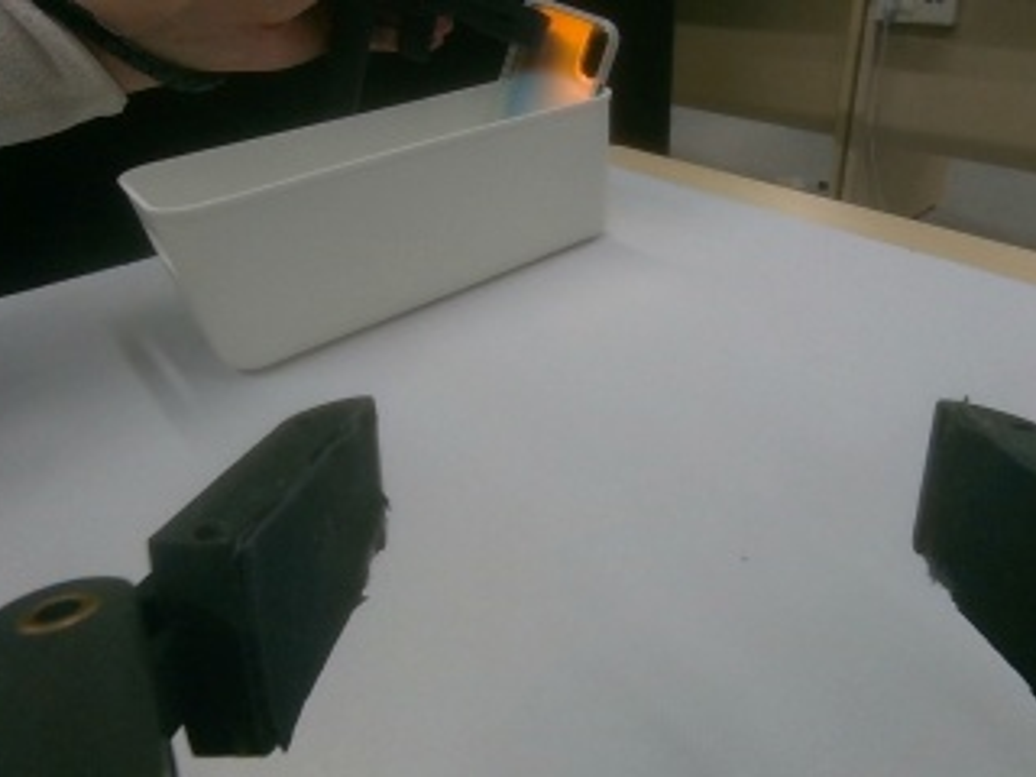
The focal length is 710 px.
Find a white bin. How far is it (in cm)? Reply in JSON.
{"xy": [322, 225], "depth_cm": 35.7}
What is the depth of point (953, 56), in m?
1.487
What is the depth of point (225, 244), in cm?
33.4
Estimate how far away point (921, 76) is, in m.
1.558
